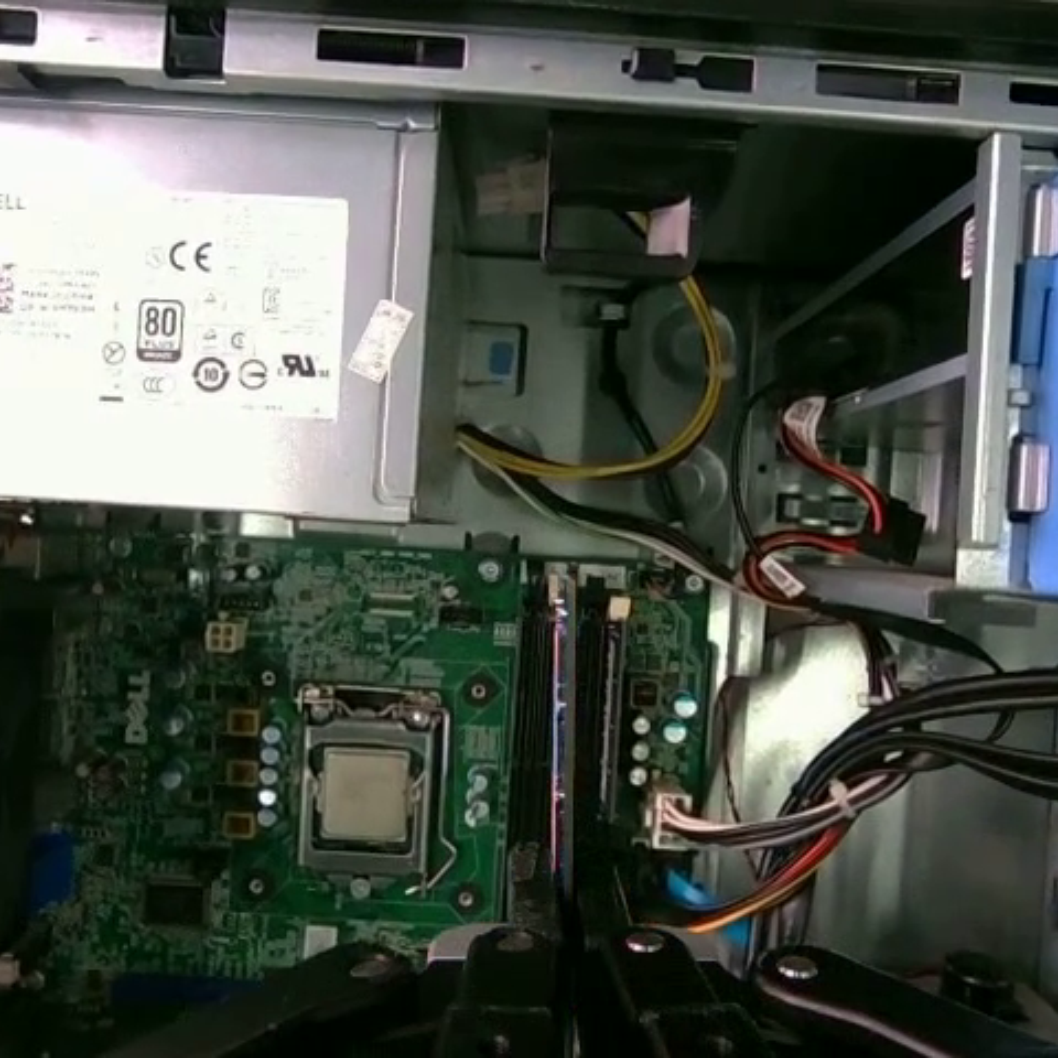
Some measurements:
To move the motherboard at pixel 283,717 farther from the frame's centre, would a right or left pan of the camera help?
Answer: right
Which way, left or right, should the robot turn its wrist to bring the motherboard at pixel 283,717 to the middle of the picture?
Answer: left
